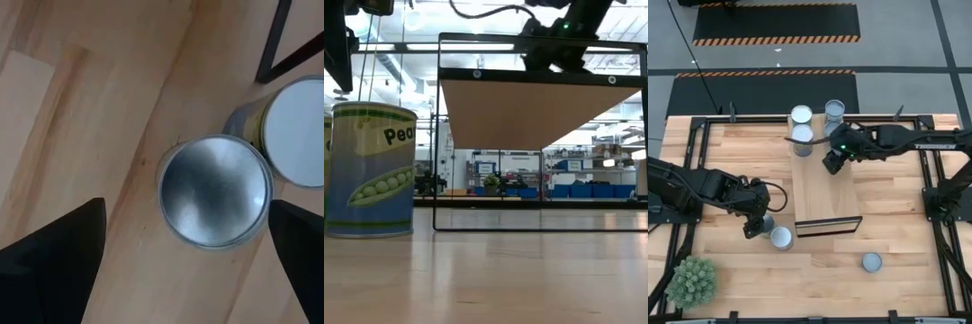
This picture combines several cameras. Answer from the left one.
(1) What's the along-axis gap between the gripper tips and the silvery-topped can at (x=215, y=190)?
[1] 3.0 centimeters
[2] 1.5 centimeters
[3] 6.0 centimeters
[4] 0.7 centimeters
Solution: 3
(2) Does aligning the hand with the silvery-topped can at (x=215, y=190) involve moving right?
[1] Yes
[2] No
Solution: 1
